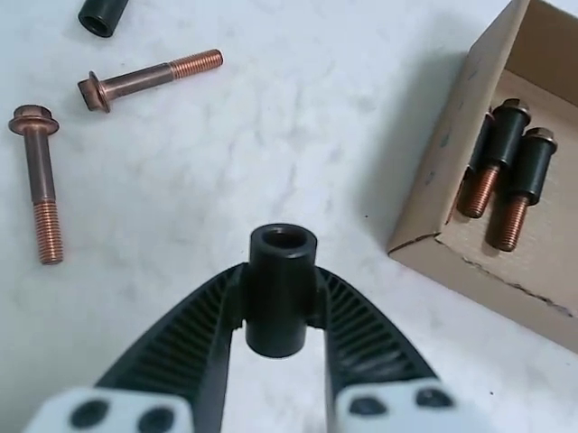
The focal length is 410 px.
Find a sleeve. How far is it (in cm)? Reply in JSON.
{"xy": [283, 311], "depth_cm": 12.1}
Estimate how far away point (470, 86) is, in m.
0.22
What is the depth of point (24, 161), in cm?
19.8
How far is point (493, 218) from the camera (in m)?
0.23
